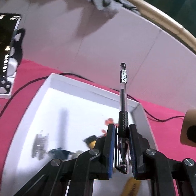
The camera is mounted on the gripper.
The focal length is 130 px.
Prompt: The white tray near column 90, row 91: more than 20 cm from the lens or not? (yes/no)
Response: Yes

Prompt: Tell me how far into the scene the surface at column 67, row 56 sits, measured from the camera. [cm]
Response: Close to 34.9 cm.

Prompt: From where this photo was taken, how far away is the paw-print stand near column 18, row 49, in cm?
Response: Looks like 24.6 cm.

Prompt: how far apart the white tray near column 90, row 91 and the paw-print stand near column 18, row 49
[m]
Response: I get 0.215 m.

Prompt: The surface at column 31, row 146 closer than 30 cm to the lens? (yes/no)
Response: Yes

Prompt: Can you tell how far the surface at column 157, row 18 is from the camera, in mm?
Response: Somewhere near 299 mm.

